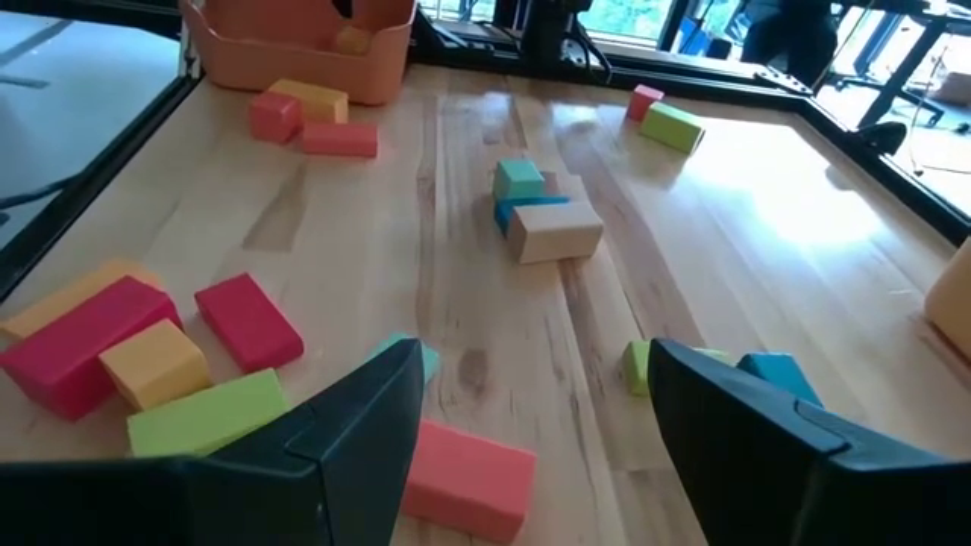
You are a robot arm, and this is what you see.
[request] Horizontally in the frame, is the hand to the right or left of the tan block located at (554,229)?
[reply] left
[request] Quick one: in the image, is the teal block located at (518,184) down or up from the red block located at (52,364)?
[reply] up
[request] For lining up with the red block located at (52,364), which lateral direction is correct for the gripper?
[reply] left
